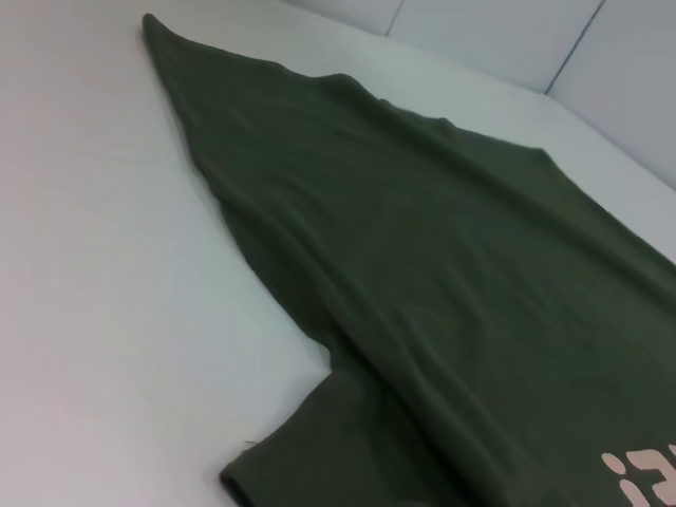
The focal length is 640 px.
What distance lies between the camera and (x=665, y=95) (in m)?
1.046

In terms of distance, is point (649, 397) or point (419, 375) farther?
point (649, 397)

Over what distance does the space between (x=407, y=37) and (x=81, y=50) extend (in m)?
0.665

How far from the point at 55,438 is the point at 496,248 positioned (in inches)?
14.36

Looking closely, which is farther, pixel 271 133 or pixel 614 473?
pixel 271 133

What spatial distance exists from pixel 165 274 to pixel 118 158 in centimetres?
10.4

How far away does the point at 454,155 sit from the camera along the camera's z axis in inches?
24.70

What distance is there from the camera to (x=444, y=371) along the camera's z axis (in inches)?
13.03

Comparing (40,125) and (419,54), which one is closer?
(40,125)

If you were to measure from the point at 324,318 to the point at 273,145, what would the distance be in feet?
0.696

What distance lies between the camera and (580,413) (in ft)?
1.167

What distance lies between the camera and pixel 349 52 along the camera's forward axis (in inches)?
33.01

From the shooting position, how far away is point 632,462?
33.7 centimetres

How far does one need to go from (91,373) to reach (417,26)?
92.2 centimetres

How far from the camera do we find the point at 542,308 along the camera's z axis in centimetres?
44.5

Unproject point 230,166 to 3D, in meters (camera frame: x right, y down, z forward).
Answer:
(-0.066, -0.061, 0.427)

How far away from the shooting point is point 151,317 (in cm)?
28.1

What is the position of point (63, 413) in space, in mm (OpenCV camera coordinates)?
(-92, 54, 225)

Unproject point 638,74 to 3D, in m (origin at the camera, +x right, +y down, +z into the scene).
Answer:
(0.515, -0.308, 1.090)

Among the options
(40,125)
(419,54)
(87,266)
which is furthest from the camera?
(419,54)

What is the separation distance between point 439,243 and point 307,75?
29.7 centimetres

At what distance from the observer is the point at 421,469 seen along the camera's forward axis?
10.50 inches

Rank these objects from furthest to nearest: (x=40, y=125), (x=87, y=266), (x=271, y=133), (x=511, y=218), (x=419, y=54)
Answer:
(x=419, y=54), (x=511, y=218), (x=271, y=133), (x=40, y=125), (x=87, y=266)
